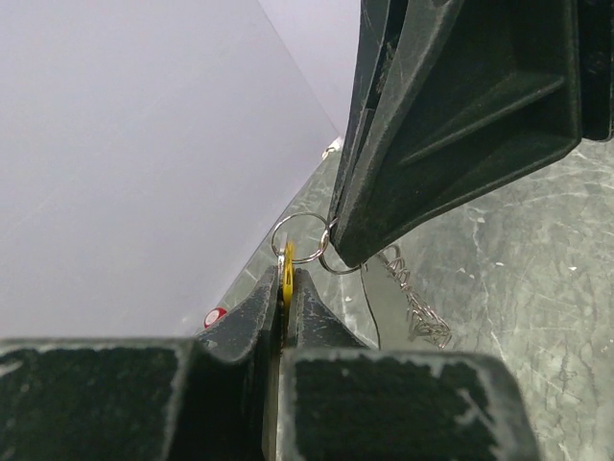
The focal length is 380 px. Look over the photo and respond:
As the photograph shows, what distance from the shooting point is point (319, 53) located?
0.713 m

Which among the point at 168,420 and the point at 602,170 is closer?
the point at 168,420

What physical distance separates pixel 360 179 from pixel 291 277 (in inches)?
1.58

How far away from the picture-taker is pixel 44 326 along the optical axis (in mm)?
502

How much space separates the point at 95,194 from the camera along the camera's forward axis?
0.535 metres

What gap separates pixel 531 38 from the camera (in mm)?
98

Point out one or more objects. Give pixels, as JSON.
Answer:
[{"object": "tan-gold key", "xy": [286, 262]}, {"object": "thin silver ring", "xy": [299, 237]}]

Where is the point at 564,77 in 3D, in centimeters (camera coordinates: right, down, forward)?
(6.9, -4.2, 9.9)

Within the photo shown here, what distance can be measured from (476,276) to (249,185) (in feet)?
1.471

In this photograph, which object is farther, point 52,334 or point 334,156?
point 334,156

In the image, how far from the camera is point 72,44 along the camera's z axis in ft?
1.639

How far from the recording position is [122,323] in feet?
1.882

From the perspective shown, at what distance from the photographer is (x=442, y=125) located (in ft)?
0.356

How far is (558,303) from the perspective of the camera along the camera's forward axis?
346 mm

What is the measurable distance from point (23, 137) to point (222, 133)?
0.294 meters

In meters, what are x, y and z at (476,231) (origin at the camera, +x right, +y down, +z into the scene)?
(0.208, -0.001, 0.457)

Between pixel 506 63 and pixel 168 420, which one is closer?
pixel 168 420

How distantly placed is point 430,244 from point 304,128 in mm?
429
